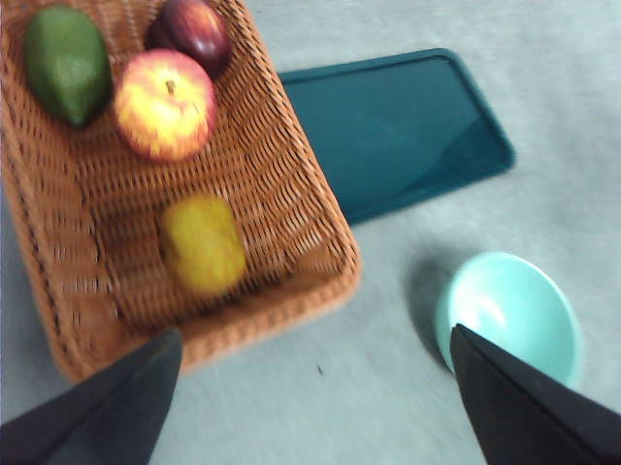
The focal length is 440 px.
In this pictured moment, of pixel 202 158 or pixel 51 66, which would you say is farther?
pixel 202 158

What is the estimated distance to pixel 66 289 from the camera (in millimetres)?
253

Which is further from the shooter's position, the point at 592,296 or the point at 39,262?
the point at 592,296

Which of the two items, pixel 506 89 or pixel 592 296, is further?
pixel 506 89

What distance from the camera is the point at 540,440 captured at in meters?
0.081

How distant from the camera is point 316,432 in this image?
1.063 feet

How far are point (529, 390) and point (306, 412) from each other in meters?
0.267

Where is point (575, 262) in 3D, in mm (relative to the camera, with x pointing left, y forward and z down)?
(-271, 466, 31)

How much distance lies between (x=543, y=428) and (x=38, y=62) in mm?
348

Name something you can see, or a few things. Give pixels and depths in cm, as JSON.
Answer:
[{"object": "red-and-yellow apple", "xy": [164, 104], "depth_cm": 29.1}, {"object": "dark plum", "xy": [193, 29], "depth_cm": 32.4}, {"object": "green fruit", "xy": [67, 63], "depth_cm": 29.6}, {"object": "yellowish fruit", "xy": [201, 244], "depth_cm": 28.6}, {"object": "brown basket", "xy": [290, 193], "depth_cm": 34.0}, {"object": "plate", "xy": [394, 131], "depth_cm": 44.7}]

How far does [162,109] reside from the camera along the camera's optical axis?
291mm

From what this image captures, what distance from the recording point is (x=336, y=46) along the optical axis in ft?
1.534

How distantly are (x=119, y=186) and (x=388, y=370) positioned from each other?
0.833ft

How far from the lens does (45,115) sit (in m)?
0.312

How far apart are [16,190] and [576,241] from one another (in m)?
0.506

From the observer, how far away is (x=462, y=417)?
364 mm

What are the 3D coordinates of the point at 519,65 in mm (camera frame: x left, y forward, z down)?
(-254, 559, -212)

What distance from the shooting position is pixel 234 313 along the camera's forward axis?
29.6 cm
